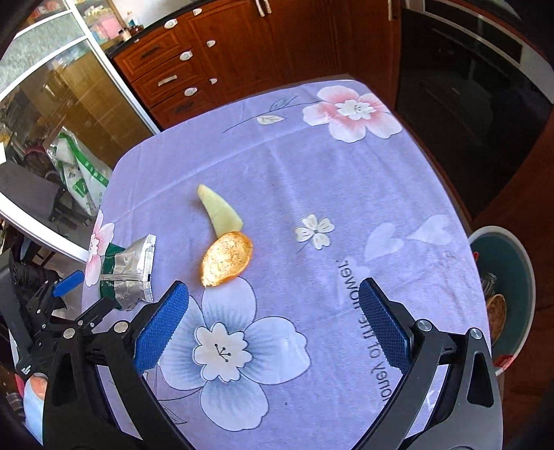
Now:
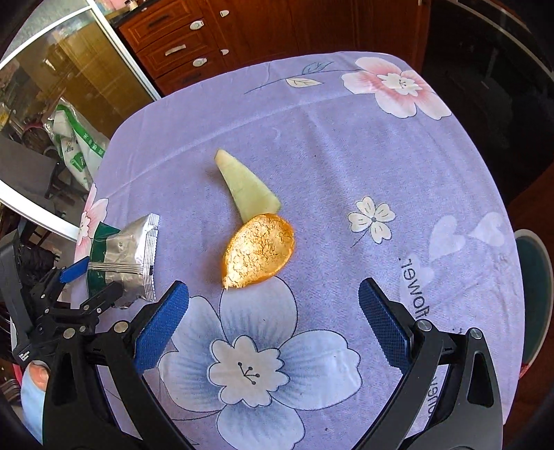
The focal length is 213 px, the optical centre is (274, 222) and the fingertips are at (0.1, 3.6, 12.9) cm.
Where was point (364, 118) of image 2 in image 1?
[316, 148]
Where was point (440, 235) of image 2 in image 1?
[377, 240]
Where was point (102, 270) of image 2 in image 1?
[111, 280]
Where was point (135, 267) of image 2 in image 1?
[136, 275]
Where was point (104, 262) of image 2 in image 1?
[113, 273]
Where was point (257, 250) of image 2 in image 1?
[227, 259]
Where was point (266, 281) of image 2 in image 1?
[234, 281]
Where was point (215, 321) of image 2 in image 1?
[198, 312]
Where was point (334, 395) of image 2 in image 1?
[289, 371]
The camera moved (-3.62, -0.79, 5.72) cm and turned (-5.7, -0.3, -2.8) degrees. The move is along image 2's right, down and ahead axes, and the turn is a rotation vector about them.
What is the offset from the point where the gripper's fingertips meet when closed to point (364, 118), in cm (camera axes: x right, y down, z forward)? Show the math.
In image 1: (316, 148)
Lens distortion: too large to triangulate
Depth by eye ≈ 19.8 cm
Right of the camera ≈ 9.9 cm
Down from the camera ≈ -11.4 cm
From the fingertips = (right, down, depth) - fingertips = (9.9, -11.4, 19.8) - (0.1, 3.6, 12.9) = (9.8, -15.0, 6.9) cm
Between the fingers? no
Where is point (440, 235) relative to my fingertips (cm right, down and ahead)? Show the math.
In image 1: (377, 240)
Lens distortion: too large to triangulate
Depth by eye ≈ 13.8 cm
Right of the camera ≈ 14.0 cm
Down from the camera ≈ 1.1 cm
From the fingertips = (right, down, depth) - fingertips = (14.0, 1.1, 13.8) - (0.1, 3.6, 12.9) = (13.9, -2.5, 0.9) cm
Between the fingers? no
